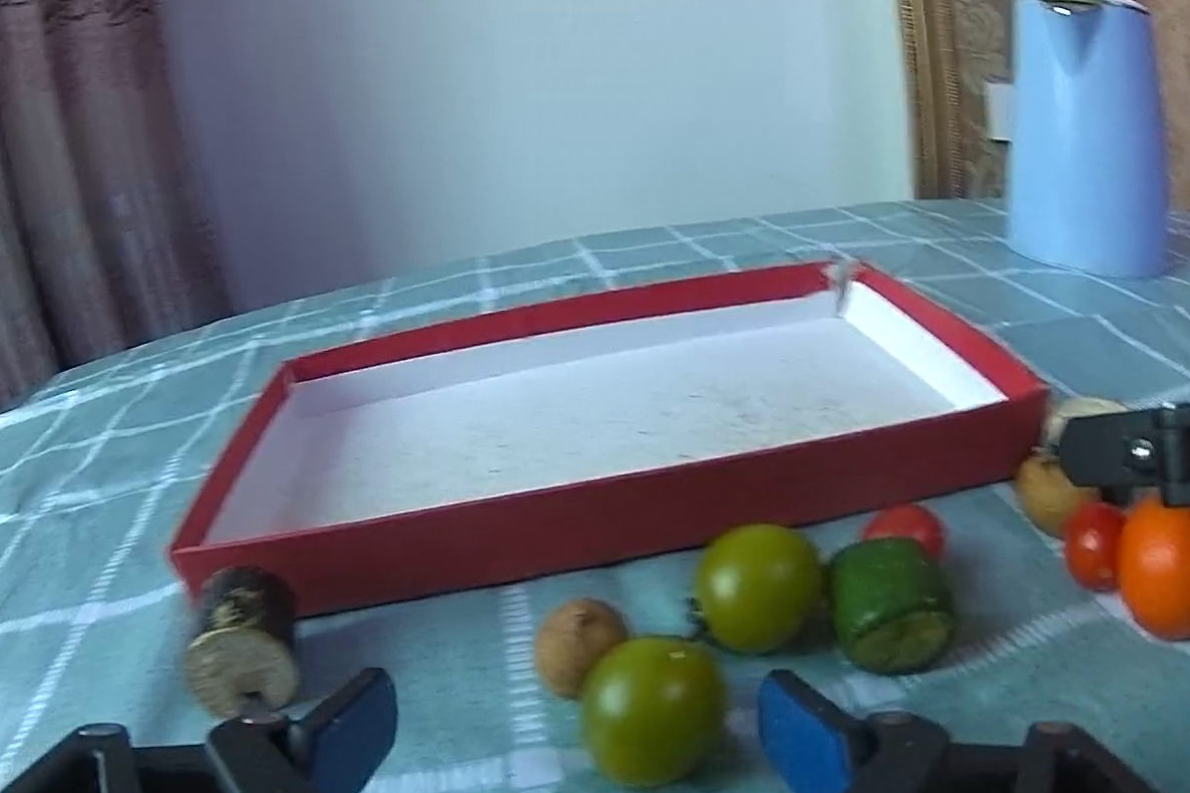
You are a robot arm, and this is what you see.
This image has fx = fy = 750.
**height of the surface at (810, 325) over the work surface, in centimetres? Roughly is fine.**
roughly 0 centimetres

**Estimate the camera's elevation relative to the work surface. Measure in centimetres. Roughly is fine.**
roughly 14 centimetres

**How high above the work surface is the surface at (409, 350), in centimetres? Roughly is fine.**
roughly 2 centimetres

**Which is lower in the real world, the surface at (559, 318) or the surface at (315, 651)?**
the surface at (315, 651)

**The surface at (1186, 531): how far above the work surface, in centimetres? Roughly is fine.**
roughly 4 centimetres

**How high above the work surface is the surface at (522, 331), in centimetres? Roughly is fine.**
roughly 2 centimetres

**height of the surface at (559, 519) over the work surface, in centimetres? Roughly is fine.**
roughly 2 centimetres

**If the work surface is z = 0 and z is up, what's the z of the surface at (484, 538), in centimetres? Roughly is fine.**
roughly 2 centimetres

